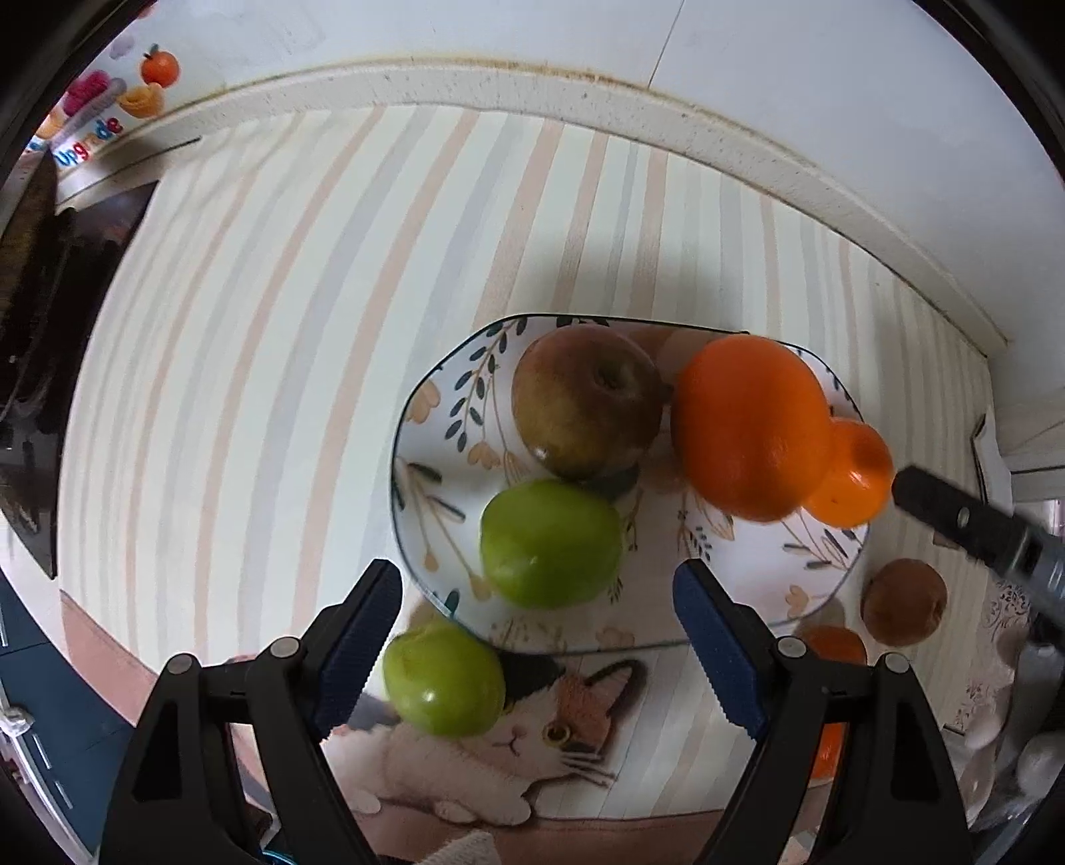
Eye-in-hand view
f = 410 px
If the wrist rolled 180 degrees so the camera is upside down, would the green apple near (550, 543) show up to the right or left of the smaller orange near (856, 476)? right
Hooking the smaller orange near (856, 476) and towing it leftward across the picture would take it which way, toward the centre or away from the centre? toward the centre
